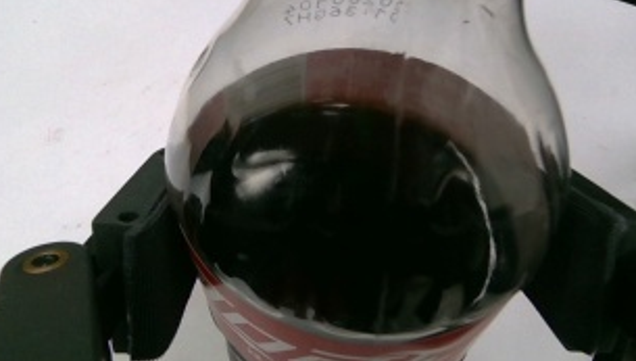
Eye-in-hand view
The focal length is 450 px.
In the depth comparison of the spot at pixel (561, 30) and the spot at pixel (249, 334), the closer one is the spot at pixel (249, 334).
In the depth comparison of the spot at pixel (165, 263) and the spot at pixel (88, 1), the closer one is the spot at pixel (165, 263).
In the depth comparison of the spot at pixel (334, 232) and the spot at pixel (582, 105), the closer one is the spot at pixel (334, 232).
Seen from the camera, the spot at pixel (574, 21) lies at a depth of 35.1 cm.
